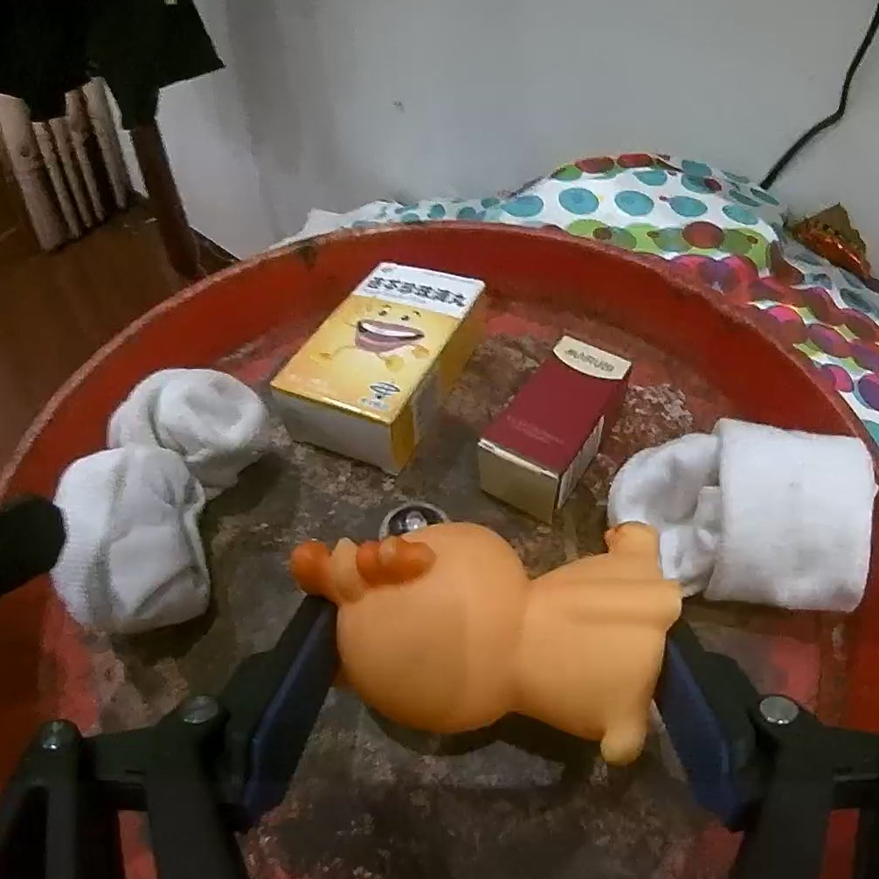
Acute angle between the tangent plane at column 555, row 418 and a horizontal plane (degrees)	1 degree
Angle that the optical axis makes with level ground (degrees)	50 degrees
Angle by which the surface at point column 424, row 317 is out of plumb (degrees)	89 degrees
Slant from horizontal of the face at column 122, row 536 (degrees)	39 degrees
